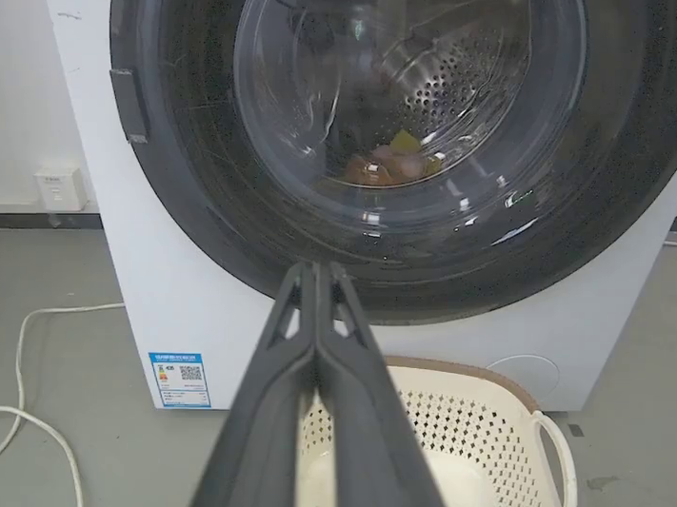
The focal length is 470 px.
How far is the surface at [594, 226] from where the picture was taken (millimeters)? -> around 445 millimeters
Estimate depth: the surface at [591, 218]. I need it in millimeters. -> around 443 millimeters
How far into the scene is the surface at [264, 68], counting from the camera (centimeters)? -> around 42.6 centimeters
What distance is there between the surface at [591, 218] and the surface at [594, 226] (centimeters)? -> around 0.9 centimeters
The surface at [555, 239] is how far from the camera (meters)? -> around 0.457 meters
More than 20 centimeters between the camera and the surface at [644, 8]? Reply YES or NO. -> YES
